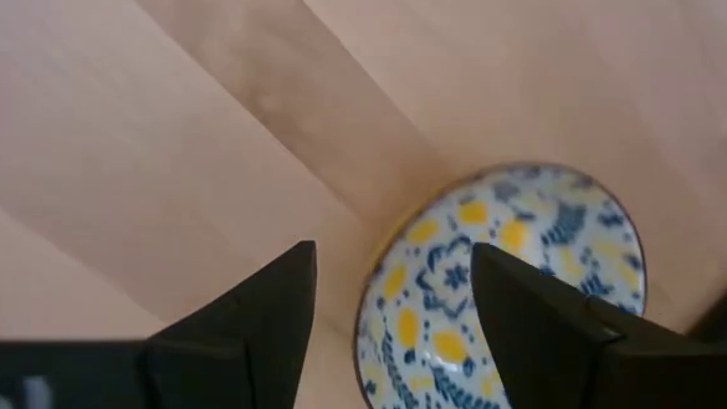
1. Which has the lower depth value, pixel 704,68 or pixel 548,231?
A: pixel 704,68
B: pixel 548,231
B
2. distance from pixel 208,204 to pixel 589,129?
A: 0.87 metres
B: 0.41 metres
C: 0.19 metres
D: 0.09 metres
C
3. How far apart are pixel 21,71 and pixel 103,390 in real space, point to point?
A: 0.10 metres
B: 0.17 metres
C: 0.06 metres
B
4. Need depth of pixel 208,204 from the camera.
A: 0.04 metres
B: 0.02 metres
C: 0.09 metres
D: 0.17 metres
D
5. Guess how far pixel 103,390 is from the lens.
A: 0.12 metres
B: 0.02 metres
C: 0.06 metres
D: 0.03 metres
D
6. Along the viewing direction, how far away is pixel 21,71?
A: 0.15 metres
B: 0.23 metres
A
7. Where along the depth axis is pixel 589,129, counting from the camera?
A: 0.21 metres
B: 0.10 metres
A
8. Where along the depth axis is pixel 690,90, counting from the camera?
A: 0.06 metres
B: 0.22 metres
C: 0.40 metres
D: 0.12 metres
B
